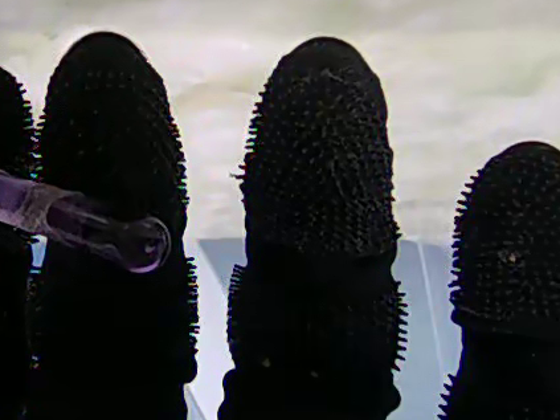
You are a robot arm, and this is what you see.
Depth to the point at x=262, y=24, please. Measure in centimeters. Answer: 21.3
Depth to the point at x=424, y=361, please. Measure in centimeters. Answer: 57.6
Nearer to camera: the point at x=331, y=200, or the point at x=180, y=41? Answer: point at x=331, y=200
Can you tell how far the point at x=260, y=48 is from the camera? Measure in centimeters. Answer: 22.6
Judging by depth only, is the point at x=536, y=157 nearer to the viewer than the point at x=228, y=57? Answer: yes
